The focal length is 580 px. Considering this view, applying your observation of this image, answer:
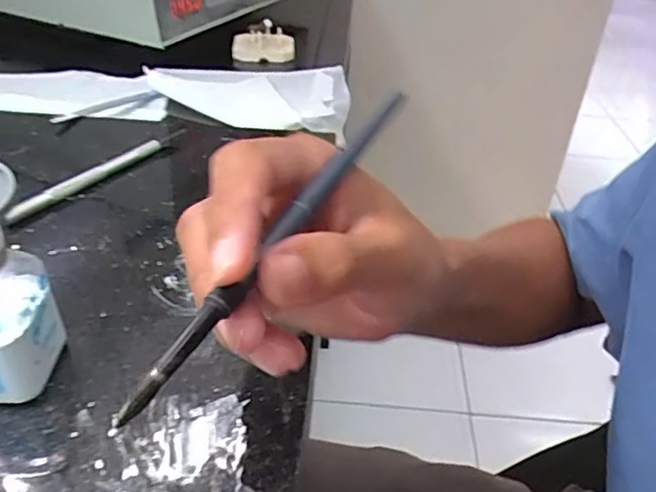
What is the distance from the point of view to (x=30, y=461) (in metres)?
0.21

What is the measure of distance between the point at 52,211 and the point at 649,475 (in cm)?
35.7

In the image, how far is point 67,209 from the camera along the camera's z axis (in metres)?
0.34

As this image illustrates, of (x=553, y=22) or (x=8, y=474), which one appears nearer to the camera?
(x=8, y=474)

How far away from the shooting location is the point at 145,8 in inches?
27.75

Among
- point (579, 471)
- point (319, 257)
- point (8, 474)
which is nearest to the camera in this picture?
point (319, 257)

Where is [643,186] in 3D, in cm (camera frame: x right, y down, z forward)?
(17.3, -3.3, 31.7)

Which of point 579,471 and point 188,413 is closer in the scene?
point 188,413

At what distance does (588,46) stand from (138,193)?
3.554ft

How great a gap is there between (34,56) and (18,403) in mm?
605

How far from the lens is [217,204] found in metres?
0.16

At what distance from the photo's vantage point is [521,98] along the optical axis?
1139mm

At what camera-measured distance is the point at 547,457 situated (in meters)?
0.63

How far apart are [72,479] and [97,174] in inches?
8.40

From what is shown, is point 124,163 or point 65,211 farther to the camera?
point 124,163

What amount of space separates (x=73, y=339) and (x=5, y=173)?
0.255 feet

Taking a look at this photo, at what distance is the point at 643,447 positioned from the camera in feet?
0.99

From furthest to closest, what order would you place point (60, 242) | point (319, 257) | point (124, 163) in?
point (124, 163) → point (60, 242) → point (319, 257)

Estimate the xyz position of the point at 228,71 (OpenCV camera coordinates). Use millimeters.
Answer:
(-101, -177, 585)

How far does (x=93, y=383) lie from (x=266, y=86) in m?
0.40

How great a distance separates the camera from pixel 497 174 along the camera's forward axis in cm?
118.2

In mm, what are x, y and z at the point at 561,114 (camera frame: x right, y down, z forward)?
(483, -272, 1192)

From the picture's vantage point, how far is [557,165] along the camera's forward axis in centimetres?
124.8
